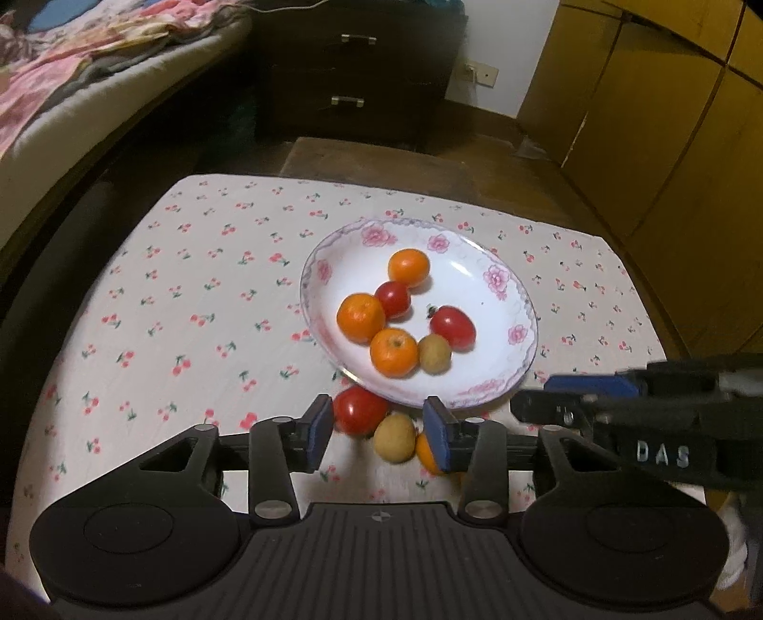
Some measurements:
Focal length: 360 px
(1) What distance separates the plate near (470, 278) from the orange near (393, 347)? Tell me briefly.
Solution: Close to 12.4 cm.
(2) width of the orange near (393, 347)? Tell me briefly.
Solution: That'd be about 3.2 cm.
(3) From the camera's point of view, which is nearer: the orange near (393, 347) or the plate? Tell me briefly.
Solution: the orange
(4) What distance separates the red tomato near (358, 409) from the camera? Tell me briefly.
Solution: The camera is 20.7 cm from the red tomato near (358, 409).
